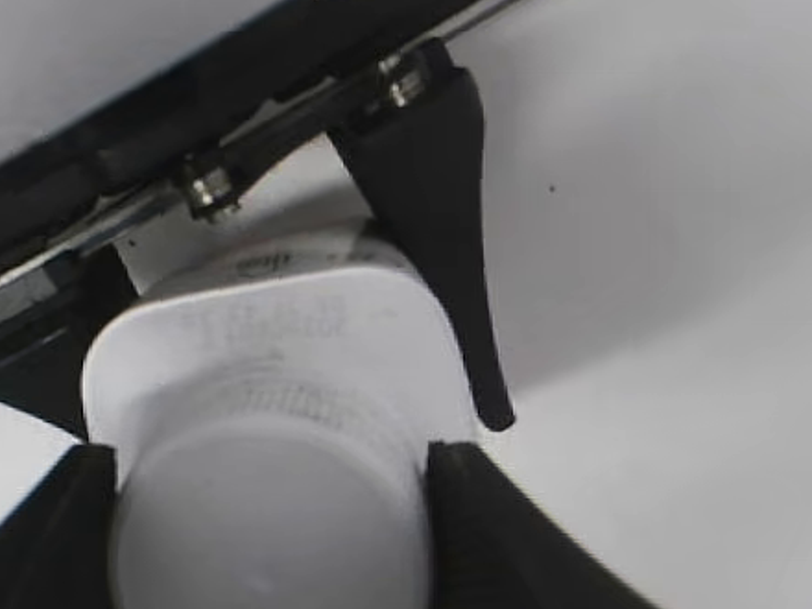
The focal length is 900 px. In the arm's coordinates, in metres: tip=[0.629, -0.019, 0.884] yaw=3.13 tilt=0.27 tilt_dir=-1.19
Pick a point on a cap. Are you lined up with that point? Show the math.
Cap: pixel (270, 574)
Going straight down, the gripper lands at: (274, 512)
Gap right in the image ≈ 0.002 m
Gap up in the image ≈ 0.000 m
Image right, in the arm's axes = (cos(yaw), sin(yaw)) = (cos(3.13), sin(3.13)) = (-1.000, 0.012)
Image up, in the arm's axes = (-sin(yaw), cos(yaw)) = (-0.012, -1.000)
Move = gap right · image right + gap up · image up = 0.002 · (-1.000, 0.012) + 0.000 · (-0.012, -1.000) = (-0.002, 0.000) m
New position = tip + move = (0.629, -0.019) + (-0.002, 0.000) = (0.627, -0.019) m
Distance to move = √((-0.002)² + 0.000²) = 0.002 m
Lined up (within 0.02 m)? 0.002 < 0.02, so yes
